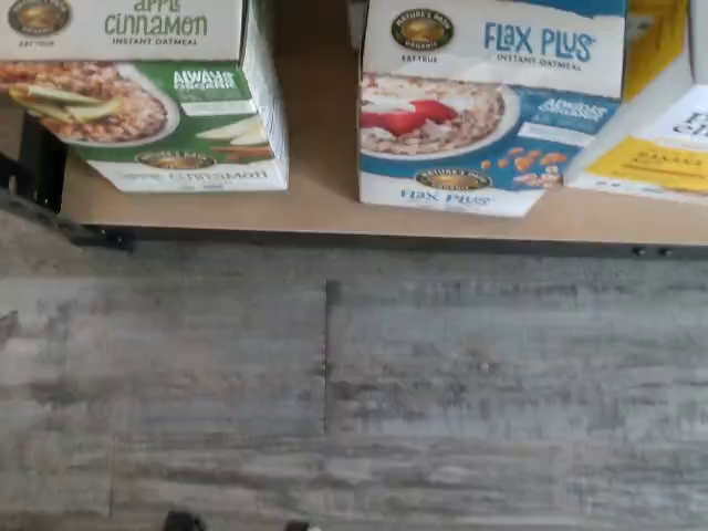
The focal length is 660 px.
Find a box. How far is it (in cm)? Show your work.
Location: (485, 93)
Edges: (360, 108), (615, 108)
Size in pixels = 615 - 360 = 255 px
Actual size ≈ 12.4 cm
Distance = focal length * actual size / size in pixels = 660 * 12.4 / 255 = 32.1 cm
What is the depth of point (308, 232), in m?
0.523
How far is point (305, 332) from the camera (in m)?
0.582
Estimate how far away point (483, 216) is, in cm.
51.2
